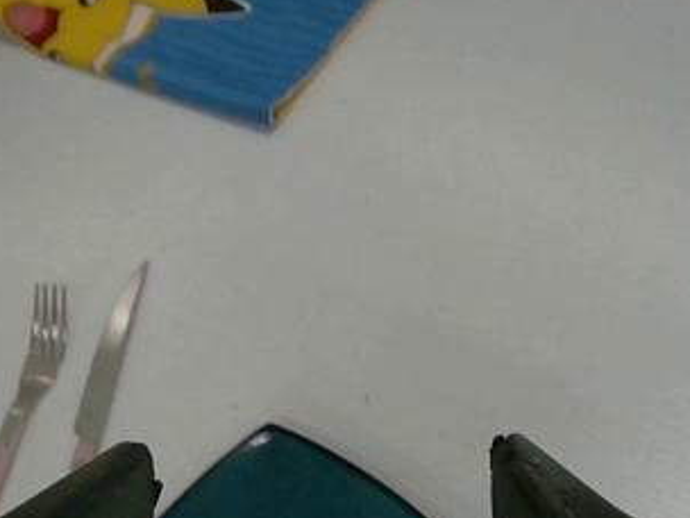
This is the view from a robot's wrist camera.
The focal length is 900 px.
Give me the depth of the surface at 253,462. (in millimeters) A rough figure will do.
438
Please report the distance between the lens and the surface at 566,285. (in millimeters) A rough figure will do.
477
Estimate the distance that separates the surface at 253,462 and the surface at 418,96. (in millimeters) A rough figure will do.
258
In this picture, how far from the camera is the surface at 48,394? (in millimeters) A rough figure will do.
510
